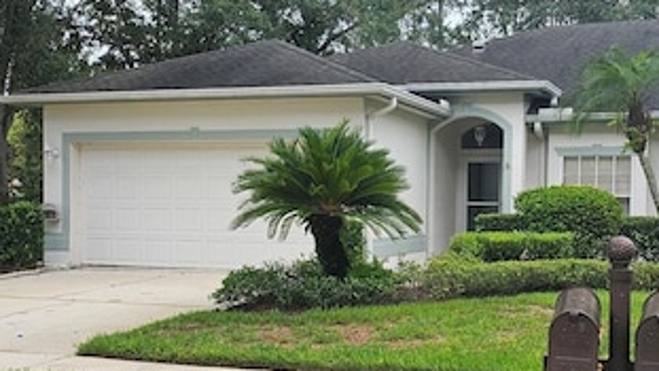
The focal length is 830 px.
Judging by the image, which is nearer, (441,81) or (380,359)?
(380,359)

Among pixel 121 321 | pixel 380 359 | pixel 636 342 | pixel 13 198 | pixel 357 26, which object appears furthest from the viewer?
pixel 357 26

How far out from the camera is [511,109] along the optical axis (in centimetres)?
1526

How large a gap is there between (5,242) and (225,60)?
4.80 m

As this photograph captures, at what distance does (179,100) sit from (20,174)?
2794cm

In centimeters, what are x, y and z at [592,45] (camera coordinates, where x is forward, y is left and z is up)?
(1857, -593, 315)

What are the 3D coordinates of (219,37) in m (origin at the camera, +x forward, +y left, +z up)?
(26.62, 3.37, 4.58)

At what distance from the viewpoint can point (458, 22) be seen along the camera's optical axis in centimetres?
3260

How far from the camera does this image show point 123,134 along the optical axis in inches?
559

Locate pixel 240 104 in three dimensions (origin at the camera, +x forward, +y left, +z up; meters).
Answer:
(13.49, 1.39, 1.26)

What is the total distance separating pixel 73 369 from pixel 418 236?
9.27 metres

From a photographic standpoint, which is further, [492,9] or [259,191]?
[492,9]

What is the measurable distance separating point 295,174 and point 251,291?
1.41 m

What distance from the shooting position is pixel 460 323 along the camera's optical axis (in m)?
8.03

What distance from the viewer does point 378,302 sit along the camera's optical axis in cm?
943

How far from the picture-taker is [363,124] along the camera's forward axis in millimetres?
12798

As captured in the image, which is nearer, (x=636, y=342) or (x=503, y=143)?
(x=636, y=342)

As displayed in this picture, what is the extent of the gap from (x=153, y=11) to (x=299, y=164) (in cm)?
1987

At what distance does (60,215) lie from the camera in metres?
14.4

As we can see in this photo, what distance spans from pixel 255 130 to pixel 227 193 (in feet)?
3.71

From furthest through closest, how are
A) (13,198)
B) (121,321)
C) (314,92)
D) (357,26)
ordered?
(357,26) → (13,198) → (314,92) → (121,321)

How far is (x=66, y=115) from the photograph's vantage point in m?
14.5

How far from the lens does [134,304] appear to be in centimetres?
1003
